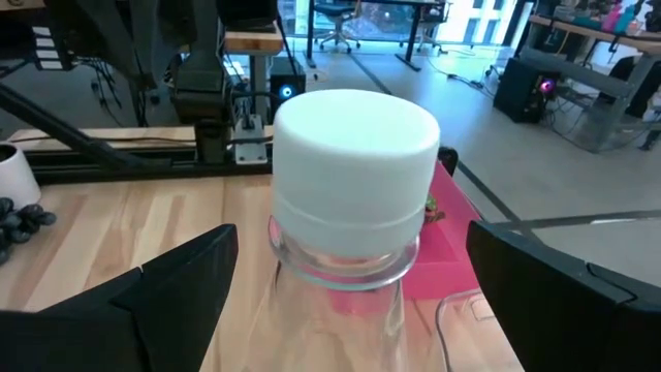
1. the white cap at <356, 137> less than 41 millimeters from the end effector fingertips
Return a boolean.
False
